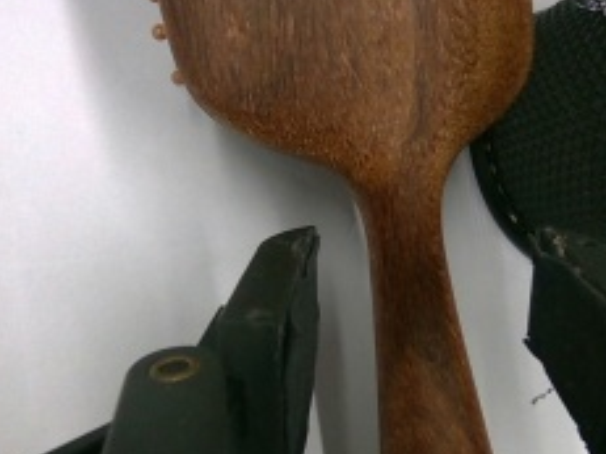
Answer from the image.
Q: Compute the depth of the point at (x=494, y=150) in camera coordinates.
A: The depth is 5.9in.
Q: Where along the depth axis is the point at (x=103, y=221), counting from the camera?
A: Approximately 5.1in.
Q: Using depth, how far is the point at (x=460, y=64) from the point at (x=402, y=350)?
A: Estimated: 2.3in.
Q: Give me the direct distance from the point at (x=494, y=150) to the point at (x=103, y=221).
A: Somewhere around 3.9in.
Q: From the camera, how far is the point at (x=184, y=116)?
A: The depth is 5.3in.
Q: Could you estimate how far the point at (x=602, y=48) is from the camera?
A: It's about 4.6in away.
